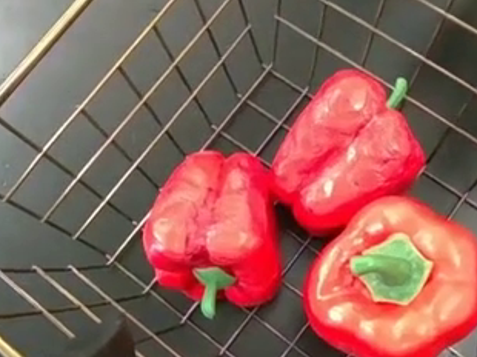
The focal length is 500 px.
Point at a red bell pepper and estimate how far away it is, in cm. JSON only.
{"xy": [210, 230], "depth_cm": 23.3}
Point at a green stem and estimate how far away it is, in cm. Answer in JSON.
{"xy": [394, 102], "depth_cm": 24.2}
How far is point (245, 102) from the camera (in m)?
0.31
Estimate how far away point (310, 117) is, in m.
0.24
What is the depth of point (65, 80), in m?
0.32
